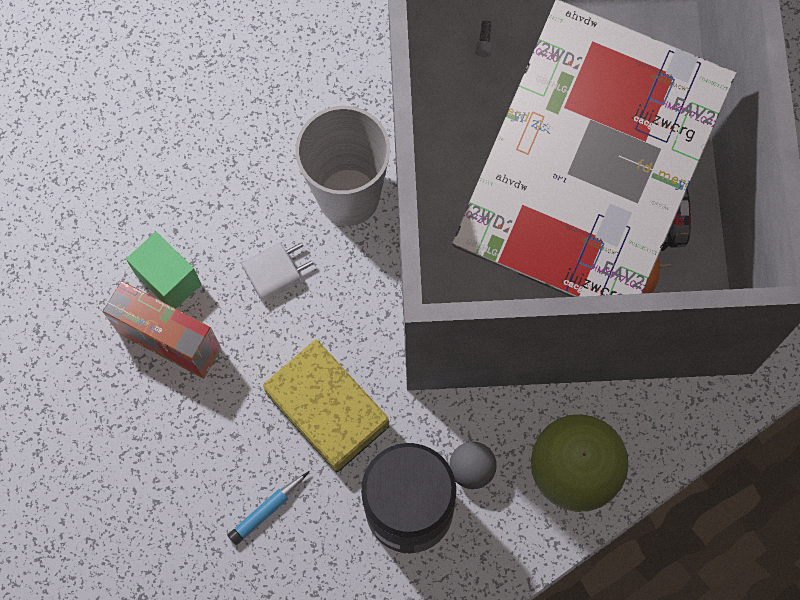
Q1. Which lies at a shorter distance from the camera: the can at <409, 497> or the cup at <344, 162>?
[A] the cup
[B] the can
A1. [B] the can

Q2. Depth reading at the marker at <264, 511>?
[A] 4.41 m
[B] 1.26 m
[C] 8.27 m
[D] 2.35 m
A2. [B] 1.26 m

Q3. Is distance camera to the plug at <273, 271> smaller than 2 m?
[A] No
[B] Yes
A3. [B] Yes

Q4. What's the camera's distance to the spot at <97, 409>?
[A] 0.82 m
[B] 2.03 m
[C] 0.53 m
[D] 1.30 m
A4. [D] 1.30 m

